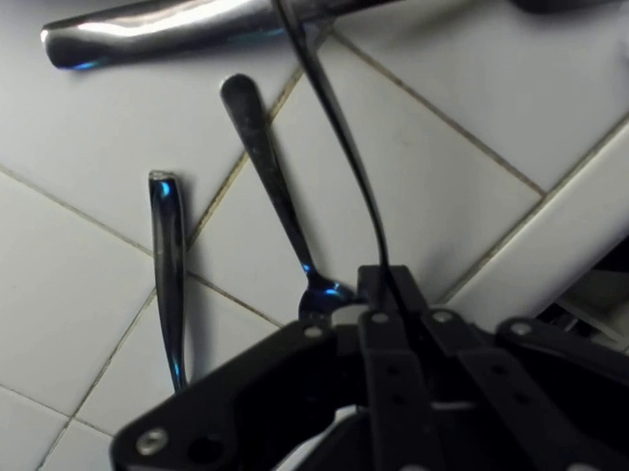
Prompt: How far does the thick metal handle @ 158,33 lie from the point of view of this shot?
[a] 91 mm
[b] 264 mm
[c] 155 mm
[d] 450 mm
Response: [c]

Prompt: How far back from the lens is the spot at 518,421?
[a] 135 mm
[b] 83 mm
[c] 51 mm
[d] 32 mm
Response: [b]

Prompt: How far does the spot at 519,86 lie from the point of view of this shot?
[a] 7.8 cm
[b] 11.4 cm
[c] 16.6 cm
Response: [c]

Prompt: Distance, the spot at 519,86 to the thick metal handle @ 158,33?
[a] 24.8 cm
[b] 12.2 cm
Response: [b]

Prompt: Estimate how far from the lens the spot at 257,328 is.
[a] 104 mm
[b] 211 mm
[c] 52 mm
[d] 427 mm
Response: [b]

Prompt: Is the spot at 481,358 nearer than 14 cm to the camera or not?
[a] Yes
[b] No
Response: [a]

